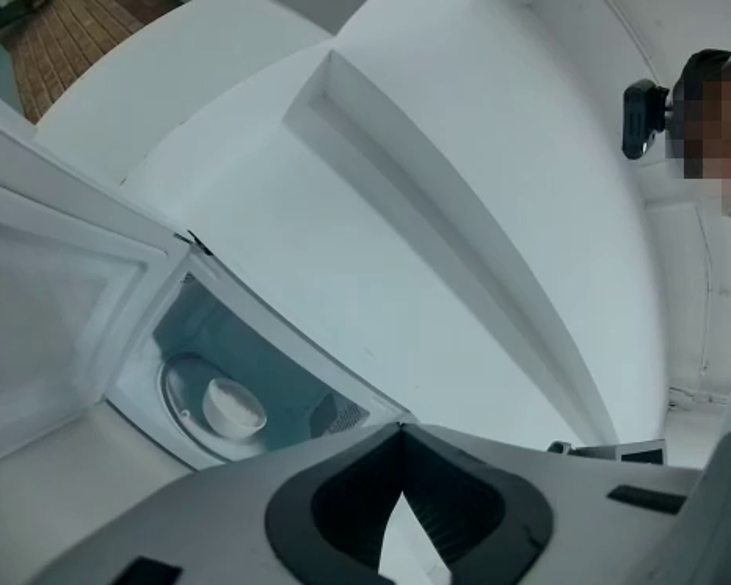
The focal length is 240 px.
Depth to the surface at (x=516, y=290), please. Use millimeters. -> 649 millimeters
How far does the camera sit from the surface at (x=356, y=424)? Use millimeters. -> 295 millimeters
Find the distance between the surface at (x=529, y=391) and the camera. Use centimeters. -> 73.2 centimeters
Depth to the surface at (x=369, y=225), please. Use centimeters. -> 58.1 centimeters
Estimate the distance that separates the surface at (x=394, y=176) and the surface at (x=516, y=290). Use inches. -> 20.0 inches
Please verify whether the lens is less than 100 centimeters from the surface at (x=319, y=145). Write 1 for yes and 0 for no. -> 1
